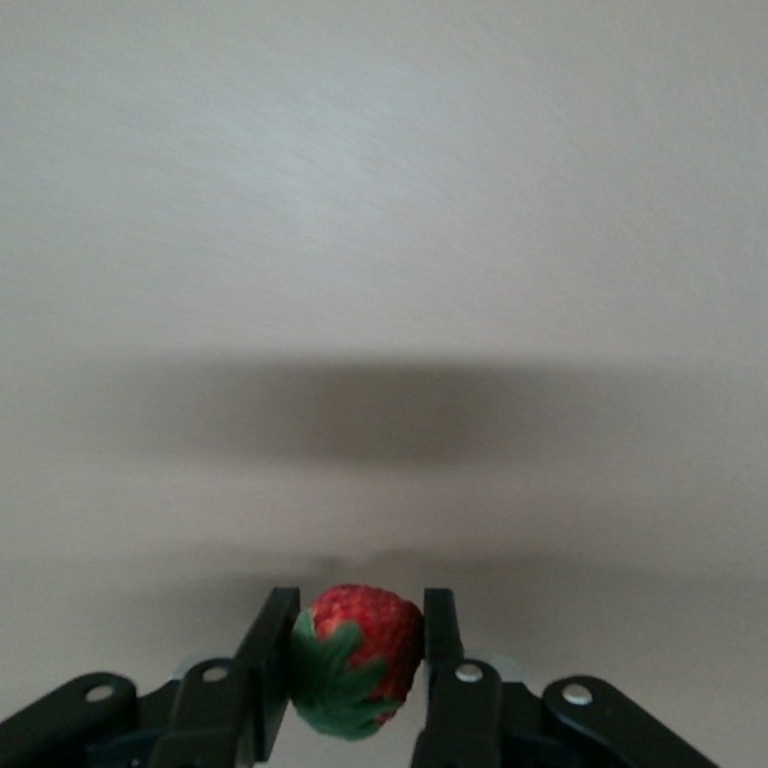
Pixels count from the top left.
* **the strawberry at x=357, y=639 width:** 2.8 centimeters
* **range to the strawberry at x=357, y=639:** 12.9 centimeters
